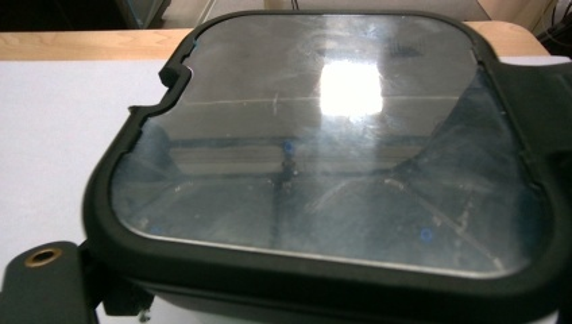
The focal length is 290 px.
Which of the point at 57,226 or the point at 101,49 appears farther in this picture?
the point at 101,49

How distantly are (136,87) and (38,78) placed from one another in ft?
0.286

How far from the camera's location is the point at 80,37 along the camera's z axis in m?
0.313

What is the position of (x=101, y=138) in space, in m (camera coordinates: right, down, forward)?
(-0.115, -0.015, 0.183)

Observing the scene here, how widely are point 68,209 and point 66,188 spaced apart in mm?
15

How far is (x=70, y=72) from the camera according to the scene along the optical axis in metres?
0.232

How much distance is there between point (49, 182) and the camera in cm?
16.3

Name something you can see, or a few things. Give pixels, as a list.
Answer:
- dark lidded container [324,162]

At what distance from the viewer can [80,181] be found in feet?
0.533

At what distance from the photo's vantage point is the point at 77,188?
0.159 meters

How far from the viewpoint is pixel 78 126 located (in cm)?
19.1

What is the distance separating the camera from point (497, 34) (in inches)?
10.06

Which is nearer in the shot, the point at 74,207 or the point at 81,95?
the point at 74,207

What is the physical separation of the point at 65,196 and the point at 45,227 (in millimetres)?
18

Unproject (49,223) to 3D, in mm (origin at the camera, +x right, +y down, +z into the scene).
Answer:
(-119, 31, 147)

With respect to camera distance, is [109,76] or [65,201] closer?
[65,201]

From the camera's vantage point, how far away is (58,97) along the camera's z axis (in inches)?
8.34

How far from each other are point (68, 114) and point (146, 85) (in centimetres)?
5.4
